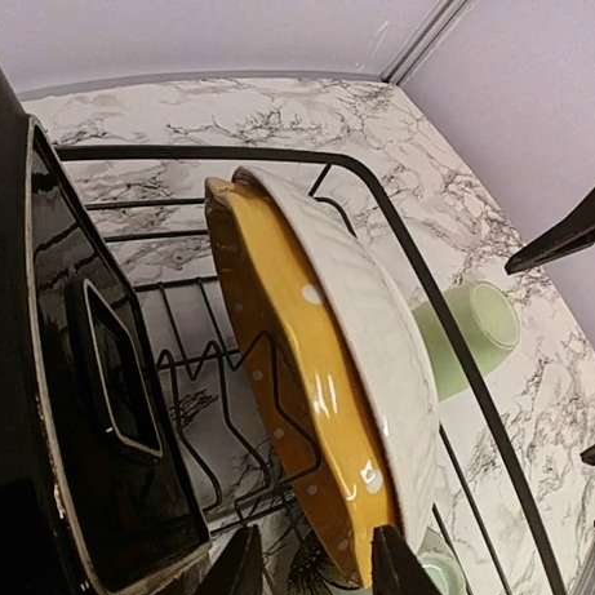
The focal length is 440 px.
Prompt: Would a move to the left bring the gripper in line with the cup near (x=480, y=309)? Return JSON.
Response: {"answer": false}

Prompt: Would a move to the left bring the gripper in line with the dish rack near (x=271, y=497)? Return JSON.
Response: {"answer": true}

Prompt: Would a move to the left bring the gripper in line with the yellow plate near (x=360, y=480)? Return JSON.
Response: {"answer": false}

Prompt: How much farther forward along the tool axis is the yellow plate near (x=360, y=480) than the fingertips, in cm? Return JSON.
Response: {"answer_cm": 2.2}

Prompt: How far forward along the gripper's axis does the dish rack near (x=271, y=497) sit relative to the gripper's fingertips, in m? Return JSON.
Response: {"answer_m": 0.135}

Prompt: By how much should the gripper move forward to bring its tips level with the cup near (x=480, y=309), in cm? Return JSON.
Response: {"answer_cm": 21.2}

